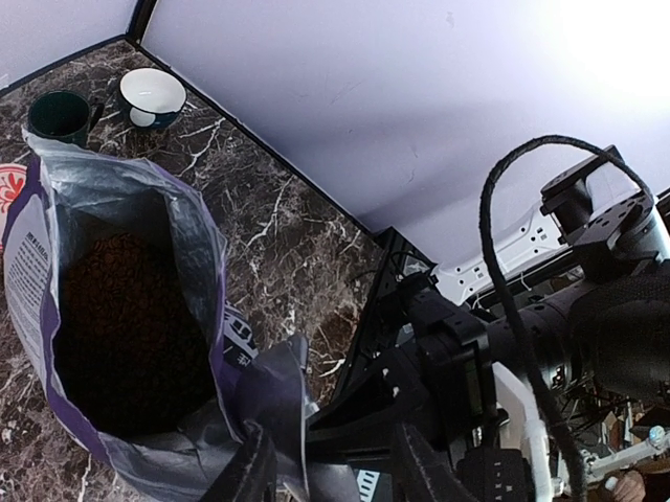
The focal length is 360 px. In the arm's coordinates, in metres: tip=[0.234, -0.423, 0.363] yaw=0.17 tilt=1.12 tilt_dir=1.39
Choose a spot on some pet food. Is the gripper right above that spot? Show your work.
Pet food: pixel (120, 315)
Going straight down, the gripper lands at: (151, 445)
Gap right in the picture ≈ -0.063 m
Gap up in the picture ≈ 0.095 m
Picture right, in the arm's axes = (cos(yaw), sin(yaw)) = (cos(0.17), sin(0.17)) = (0.986, 0.169)
Picture up, in the arm's axes = (-sin(yaw), cos(yaw)) = (-0.169, 0.986)
Move = gap right * picture right + gap up * picture up = -0.063 * (0.986, 0.169) + 0.095 * (-0.169, 0.986) = (-0.078, 0.083) m
Goal = tip + move = (0.234, -0.423) + (-0.078, 0.083) = (0.156, -0.340) m
Length of the move = sqrt((-0.078)^2 + 0.083^2) = 0.114 m
Lined up (within 0.02 m)? 0.114 >= 0.02, so no
